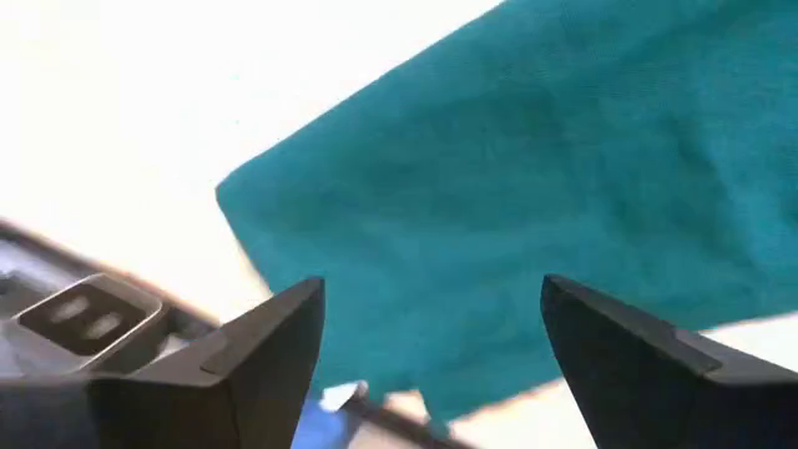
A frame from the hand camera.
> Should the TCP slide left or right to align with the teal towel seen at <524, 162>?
right
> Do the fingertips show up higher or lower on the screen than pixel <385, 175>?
lower
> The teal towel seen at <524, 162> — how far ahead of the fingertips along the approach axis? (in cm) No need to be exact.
4
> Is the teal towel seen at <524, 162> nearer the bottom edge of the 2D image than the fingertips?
no
